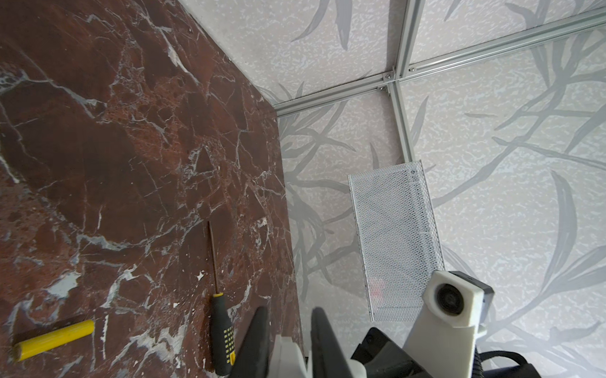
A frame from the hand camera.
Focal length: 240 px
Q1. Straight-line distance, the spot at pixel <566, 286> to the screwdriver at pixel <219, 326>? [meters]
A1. About 0.776 meters.

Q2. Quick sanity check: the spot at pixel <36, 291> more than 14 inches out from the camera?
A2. No.

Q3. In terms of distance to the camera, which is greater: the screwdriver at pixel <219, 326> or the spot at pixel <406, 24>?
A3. The spot at pixel <406, 24>, it's more distant.

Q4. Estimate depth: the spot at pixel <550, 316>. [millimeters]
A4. It's roughly 597 millimeters from the lens.

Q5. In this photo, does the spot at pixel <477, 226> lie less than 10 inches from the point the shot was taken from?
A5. No.

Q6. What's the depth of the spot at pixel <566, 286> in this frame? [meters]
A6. The camera is 0.596 meters from the spot at pixel <566, 286>.

